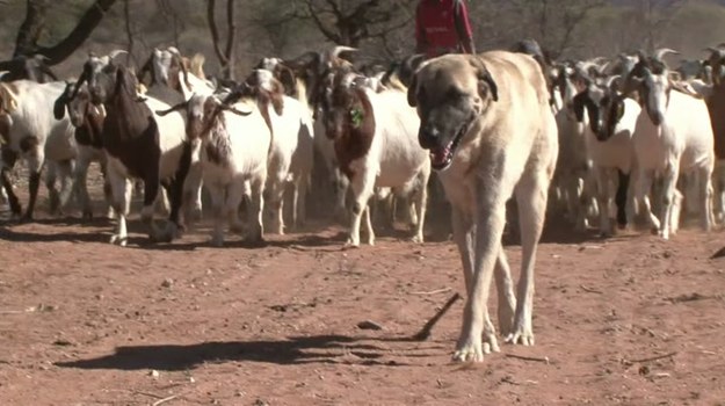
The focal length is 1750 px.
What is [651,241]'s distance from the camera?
55.4 ft

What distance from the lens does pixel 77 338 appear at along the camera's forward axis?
1117cm

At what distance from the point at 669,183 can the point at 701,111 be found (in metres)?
1.14

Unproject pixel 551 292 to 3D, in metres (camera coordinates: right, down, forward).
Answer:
(1.39, 0.66, 12.83)

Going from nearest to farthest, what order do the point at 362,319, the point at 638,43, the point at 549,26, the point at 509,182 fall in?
the point at 509,182 → the point at 362,319 → the point at 549,26 → the point at 638,43

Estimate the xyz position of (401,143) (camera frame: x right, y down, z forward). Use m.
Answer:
(0.40, -0.61, 17.75)

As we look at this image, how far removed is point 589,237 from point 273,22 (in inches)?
764

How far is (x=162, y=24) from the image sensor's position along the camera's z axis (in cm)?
4656

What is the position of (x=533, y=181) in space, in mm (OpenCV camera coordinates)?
(1019, -128, 10430)

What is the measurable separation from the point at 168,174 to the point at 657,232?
16.7 ft

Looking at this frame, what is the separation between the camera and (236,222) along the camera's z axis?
58.5ft

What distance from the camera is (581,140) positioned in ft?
63.7

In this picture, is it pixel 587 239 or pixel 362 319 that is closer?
pixel 362 319

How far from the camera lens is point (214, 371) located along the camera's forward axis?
9773mm

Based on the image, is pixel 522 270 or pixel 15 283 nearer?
pixel 522 270

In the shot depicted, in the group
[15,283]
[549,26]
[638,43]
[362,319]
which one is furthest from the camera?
[638,43]

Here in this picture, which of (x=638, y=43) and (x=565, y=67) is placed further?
(x=638, y=43)

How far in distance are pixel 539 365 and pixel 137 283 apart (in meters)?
5.03

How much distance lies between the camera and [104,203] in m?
22.5

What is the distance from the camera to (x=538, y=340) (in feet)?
35.2

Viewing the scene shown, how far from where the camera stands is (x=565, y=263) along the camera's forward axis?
1502cm

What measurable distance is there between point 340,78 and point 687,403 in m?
9.31

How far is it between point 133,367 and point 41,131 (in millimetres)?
10325
